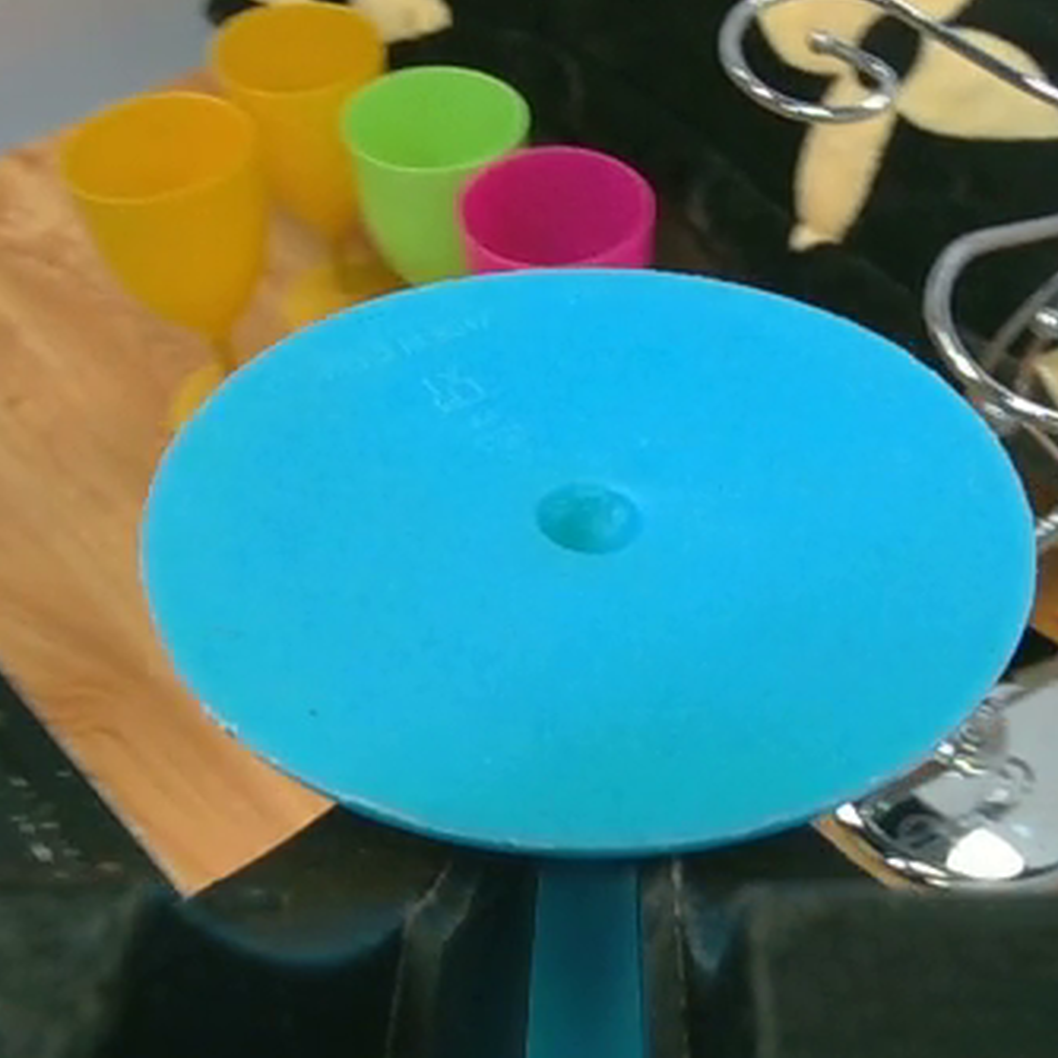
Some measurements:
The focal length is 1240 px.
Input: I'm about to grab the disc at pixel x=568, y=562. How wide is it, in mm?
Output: 71 millimetres
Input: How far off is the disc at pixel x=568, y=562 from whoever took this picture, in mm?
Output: 101 millimetres
